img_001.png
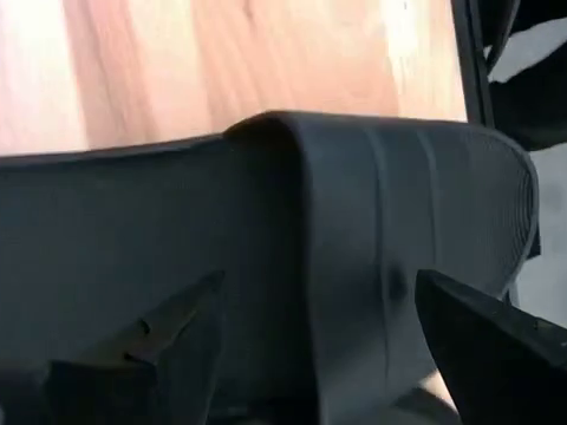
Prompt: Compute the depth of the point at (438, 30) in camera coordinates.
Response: 178 mm.

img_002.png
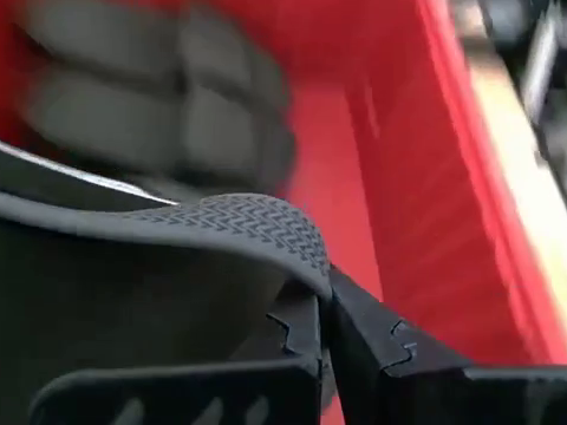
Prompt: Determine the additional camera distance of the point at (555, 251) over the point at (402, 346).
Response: 449 mm.

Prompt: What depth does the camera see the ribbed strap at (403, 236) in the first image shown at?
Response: 118 mm.

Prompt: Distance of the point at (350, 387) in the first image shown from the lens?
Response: 106 mm.

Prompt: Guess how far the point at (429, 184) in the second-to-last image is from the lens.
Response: 127 mm.

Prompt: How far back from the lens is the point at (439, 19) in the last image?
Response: 364 mm.

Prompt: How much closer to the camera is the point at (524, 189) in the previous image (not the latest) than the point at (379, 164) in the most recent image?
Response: 288 mm.

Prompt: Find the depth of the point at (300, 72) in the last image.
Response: 525 mm.

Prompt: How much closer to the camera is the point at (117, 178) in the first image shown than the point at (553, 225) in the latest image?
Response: 411 mm.

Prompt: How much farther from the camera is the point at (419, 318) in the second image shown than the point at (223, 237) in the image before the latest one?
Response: 221 mm.

